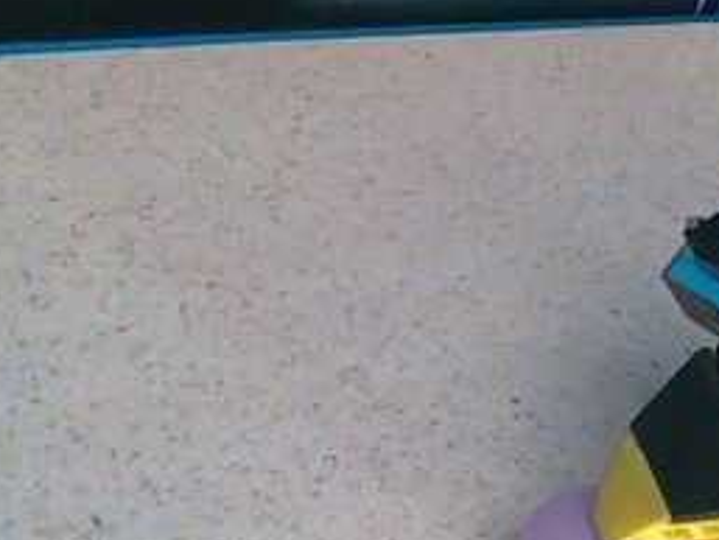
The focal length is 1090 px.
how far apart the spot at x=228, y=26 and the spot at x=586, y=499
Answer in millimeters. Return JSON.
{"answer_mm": 352}
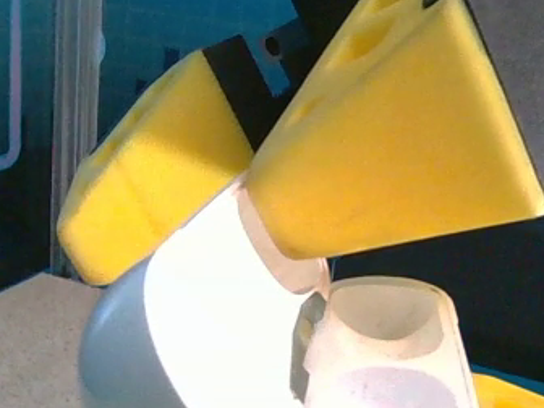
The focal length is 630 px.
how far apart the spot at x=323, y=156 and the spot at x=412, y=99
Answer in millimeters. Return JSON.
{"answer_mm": 14}
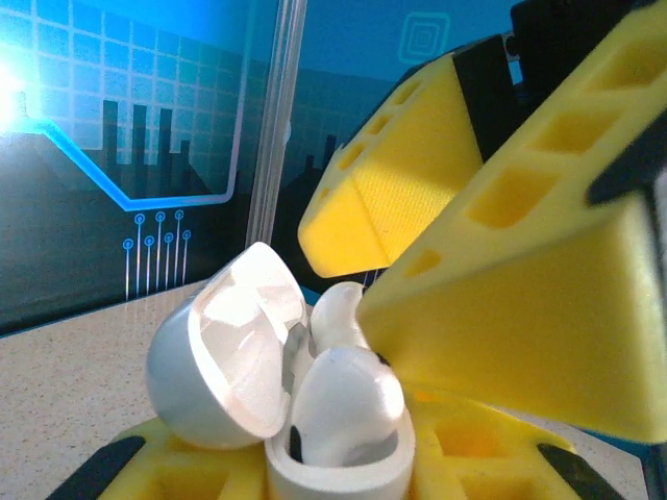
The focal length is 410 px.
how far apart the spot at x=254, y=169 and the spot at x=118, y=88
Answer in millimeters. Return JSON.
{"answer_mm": 303}
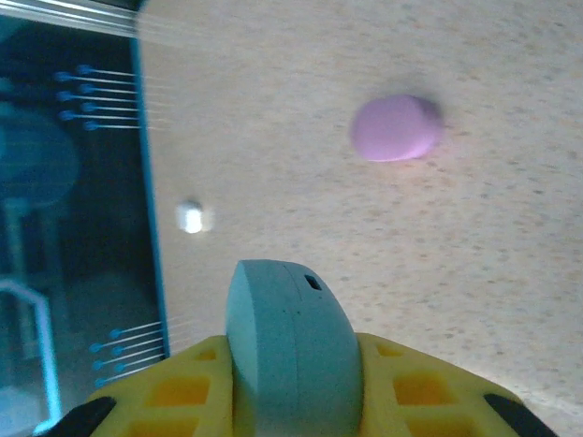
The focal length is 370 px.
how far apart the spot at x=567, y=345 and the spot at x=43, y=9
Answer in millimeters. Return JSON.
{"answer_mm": 888}
